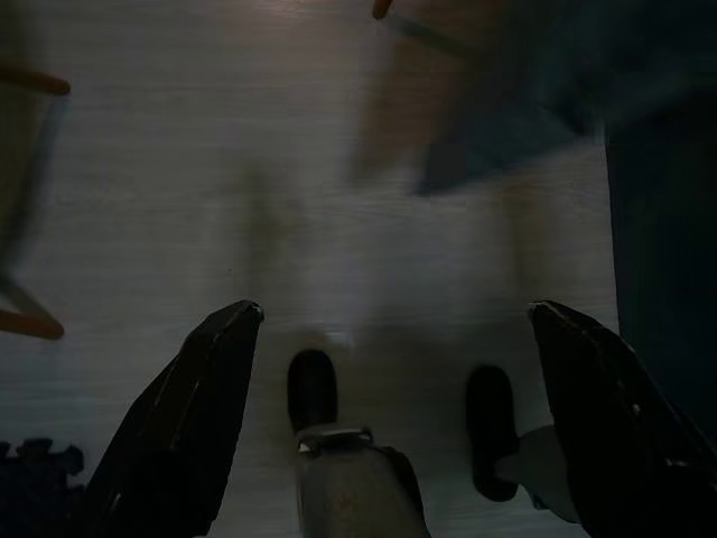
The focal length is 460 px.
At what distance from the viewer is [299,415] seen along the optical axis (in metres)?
0.60

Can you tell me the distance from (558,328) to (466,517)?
0.66 m

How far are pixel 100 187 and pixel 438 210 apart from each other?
497mm

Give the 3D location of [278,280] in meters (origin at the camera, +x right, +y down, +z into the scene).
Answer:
(-0.122, 0.019, 0.659)

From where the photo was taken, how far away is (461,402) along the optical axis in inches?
26.20

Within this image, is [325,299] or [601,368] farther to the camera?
[325,299]

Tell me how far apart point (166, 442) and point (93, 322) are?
0.67 meters

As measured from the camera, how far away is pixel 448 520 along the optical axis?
64.4 cm

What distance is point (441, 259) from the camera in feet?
2.25

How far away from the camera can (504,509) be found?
0.65 meters

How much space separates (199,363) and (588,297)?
0.73m

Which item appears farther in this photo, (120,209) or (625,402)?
(120,209)

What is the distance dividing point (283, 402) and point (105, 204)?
1.259 feet

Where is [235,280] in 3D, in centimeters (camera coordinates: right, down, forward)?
(-18.2, 1.9, 65.6)

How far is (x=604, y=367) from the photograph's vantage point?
0.08 metres

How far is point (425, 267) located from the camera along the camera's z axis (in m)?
0.68

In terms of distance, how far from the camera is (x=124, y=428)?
0.228ft

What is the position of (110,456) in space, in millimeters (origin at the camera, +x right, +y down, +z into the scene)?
(-37, 28, 66)

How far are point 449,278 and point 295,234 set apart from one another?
9.36 inches

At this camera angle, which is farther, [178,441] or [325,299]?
[325,299]

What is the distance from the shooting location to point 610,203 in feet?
2.39
